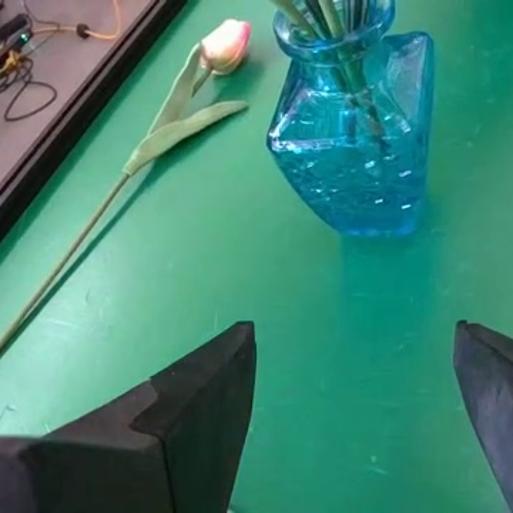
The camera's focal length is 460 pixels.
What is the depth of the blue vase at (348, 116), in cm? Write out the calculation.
Real size ≈ 6.6 cm
Endpoints: (275, 112), (430, 121)
Size in pixels = √((430 - 275)² + (121 - 112)²) = 155 px
Depth = focal length · real size / size in pixels = 460 · 6.6 / 155 = 19.6 cm
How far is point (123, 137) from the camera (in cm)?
37.3
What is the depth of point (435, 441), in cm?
20.5
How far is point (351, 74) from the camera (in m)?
0.18
